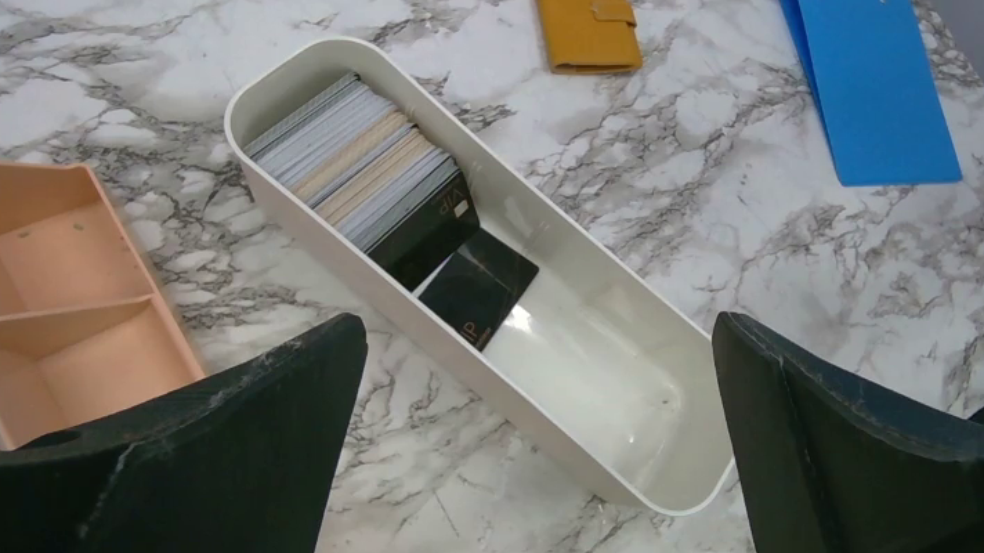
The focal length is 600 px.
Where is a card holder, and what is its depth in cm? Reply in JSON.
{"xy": [583, 7], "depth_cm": 49.4}
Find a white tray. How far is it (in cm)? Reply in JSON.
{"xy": [592, 371], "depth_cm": 41.0}
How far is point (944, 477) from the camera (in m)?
0.061
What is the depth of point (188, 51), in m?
0.393
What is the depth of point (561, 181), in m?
0.452
